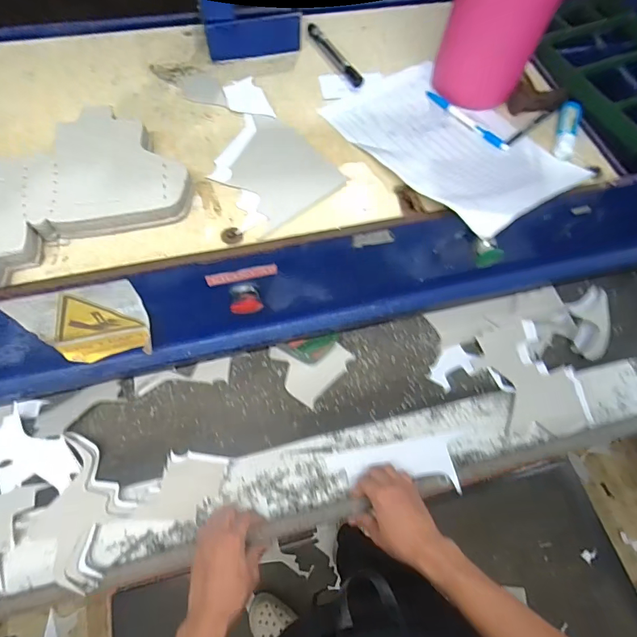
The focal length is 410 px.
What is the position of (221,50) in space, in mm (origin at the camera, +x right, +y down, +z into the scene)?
(-138, -380, 574)

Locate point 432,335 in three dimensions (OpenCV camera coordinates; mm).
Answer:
(198, 29, 702)

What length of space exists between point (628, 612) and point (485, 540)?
466 mm

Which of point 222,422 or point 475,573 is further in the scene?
point 222,422

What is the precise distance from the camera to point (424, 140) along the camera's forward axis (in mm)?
540

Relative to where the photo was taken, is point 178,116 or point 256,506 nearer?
point 178,116

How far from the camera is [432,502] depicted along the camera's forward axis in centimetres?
139.7

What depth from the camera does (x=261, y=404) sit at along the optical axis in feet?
2.079

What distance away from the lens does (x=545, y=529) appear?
1.365m

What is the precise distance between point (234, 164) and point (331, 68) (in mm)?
232

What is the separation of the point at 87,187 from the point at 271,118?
9.68 inches

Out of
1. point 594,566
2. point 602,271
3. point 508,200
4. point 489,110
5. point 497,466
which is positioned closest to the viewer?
point 508,200

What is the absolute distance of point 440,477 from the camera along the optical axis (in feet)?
1.982

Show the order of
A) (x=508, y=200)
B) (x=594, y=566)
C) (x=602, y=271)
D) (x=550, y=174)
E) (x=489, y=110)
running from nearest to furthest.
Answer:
(x=508, y=200)
(x=550, y=174)
(x=489, y=110)
(x=602, y=271)
(x=594, y=566)

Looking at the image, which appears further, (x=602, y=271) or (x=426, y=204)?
(x=602, y=271)

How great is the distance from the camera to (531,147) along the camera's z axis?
0.545 metres

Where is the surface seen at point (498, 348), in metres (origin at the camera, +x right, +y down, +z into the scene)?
(0.303, 0.051, 0.682)

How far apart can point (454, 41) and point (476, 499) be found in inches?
54.05

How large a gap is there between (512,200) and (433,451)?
1.250 feet

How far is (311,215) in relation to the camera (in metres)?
0.470

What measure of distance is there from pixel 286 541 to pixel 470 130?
128.4cm

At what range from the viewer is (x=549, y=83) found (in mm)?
610

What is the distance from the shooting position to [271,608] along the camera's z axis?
1.213m
